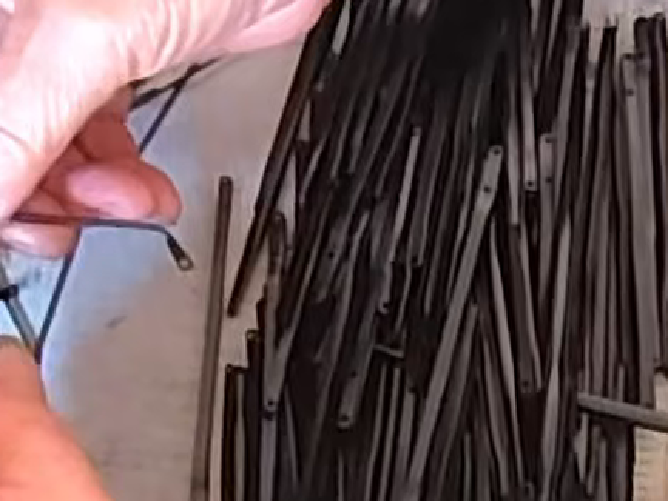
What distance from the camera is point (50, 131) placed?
24.3 cm

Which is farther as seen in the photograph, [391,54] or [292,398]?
[391,54]

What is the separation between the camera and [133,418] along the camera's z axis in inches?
11.61

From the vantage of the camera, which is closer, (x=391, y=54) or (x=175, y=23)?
(x=175, y=23)

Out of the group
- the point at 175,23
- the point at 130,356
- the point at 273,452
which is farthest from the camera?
the point at 130,356

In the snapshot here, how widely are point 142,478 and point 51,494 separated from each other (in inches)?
2.98

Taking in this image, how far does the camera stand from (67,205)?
0.266 metres

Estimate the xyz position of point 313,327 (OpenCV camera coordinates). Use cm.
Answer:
(-0.5, 1.8, 28.2)

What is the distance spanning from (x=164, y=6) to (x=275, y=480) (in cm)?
10.8

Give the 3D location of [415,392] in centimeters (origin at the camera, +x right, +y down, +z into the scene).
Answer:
(1.9, 3.2, 26.9)

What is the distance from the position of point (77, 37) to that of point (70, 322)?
9.5cm

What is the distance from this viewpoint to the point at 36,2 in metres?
0.240

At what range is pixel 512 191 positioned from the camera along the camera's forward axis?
0.292m

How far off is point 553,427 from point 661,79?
0.338 feet

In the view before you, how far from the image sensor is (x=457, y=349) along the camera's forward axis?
27.3 cm

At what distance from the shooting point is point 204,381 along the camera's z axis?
0.295 meters

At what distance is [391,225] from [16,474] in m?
0.113

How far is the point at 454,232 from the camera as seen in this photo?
286 millimetres

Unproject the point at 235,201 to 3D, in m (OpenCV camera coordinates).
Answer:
(-0.026, -0.013, 0.314)

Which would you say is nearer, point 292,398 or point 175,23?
point 175,23

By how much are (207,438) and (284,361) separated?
2.8 centimetres

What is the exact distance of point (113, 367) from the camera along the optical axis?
11.89 inches

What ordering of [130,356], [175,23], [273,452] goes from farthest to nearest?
[130,356] → [273,452] → [175,23]
